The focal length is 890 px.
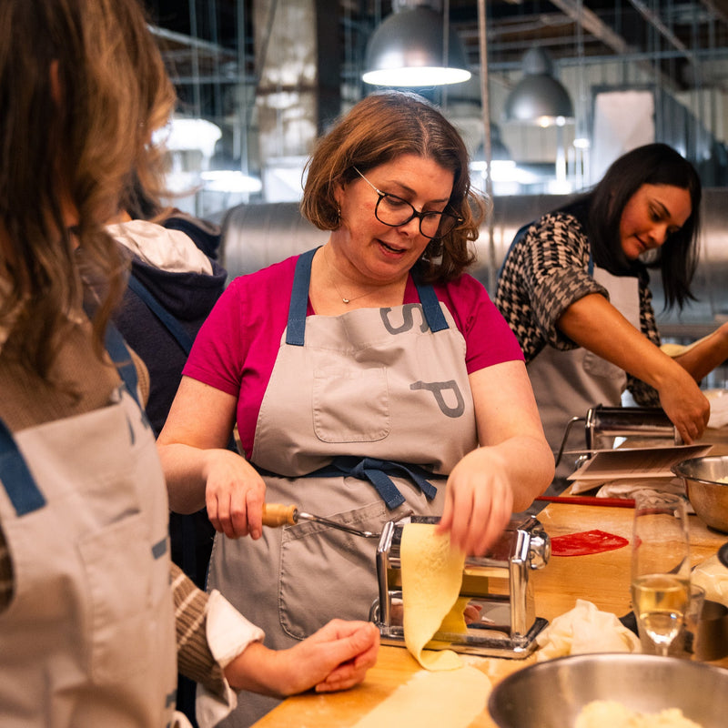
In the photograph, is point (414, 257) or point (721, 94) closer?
point (414, 257)

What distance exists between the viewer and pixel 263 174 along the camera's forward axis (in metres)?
6.81

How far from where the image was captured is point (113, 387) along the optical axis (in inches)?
34.3

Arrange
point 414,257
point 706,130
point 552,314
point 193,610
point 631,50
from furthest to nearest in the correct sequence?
point 706,130 → point 631,50 → point 552,314 → point 414,257 → point 193,610

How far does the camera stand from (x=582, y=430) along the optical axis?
263 centimetres

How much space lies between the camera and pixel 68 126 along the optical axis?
2.43 feet

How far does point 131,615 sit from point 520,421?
0.88m

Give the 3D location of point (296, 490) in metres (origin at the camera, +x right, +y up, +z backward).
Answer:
(-0.12, -0.22, -1.56)

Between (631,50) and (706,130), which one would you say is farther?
(706,130)

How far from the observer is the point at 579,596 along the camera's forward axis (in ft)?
4.57

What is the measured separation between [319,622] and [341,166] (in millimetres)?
812

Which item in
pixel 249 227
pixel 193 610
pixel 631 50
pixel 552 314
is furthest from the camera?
pixel 631 50

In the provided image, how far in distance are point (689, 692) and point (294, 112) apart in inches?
249

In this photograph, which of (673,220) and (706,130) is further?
(706,130)

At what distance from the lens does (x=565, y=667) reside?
0.94 metres

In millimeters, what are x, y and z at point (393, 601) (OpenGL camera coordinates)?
(42, -336, -1256)

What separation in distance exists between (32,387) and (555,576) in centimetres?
99

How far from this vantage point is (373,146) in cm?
160

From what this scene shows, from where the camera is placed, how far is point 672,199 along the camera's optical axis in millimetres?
2506

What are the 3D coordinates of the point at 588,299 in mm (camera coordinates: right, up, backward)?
(566, 162, -2242)

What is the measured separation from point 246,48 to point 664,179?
11.1 meters

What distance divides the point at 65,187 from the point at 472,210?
1.15 metres

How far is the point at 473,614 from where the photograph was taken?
1.24m
